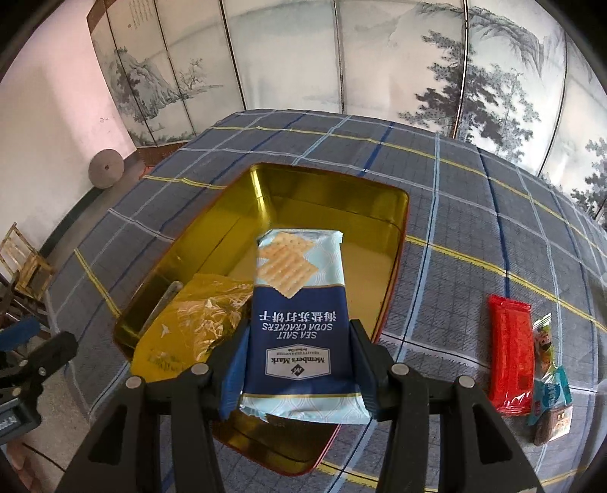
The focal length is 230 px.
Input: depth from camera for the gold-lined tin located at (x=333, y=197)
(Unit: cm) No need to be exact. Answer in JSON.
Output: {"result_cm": 24}
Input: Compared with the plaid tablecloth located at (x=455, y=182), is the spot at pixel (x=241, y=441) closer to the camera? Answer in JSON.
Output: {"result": true}
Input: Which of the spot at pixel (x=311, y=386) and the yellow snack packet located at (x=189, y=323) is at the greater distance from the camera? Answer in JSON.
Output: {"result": "yellow snack packet located at (x=189, y=323)"}
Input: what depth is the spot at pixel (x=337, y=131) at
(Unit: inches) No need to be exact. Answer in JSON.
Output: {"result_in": 16}
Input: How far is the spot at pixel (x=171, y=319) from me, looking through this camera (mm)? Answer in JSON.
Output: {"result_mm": 129}
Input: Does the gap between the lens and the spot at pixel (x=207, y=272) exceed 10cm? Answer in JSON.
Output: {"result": true}
